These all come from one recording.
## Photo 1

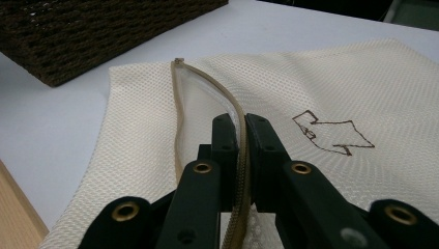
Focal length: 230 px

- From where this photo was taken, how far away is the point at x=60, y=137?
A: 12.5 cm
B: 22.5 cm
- B: 22.5 cm
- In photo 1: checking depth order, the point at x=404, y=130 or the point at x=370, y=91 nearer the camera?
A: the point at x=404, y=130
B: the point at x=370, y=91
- A: the point at x=404, y=130
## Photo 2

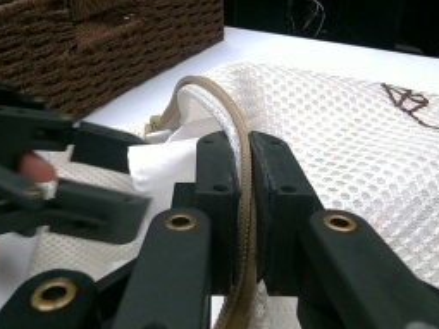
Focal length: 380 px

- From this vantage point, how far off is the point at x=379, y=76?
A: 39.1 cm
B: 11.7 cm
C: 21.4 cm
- A: 39.1 cm
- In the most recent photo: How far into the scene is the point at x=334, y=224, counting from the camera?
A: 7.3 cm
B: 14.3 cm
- A: 7.3 cm
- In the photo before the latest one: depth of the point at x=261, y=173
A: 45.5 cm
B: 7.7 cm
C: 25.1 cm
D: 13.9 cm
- B: 7.7 cm
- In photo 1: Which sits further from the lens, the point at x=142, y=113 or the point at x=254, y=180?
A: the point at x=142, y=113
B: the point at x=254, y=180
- A: the point at x=142, y=113
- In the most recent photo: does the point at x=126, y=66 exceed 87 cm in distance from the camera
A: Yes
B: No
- B: No
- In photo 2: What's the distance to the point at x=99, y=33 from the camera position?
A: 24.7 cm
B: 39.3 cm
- B: 39.3 cm
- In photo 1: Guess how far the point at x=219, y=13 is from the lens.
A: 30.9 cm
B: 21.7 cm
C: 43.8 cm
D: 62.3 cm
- C: 43.8 cm
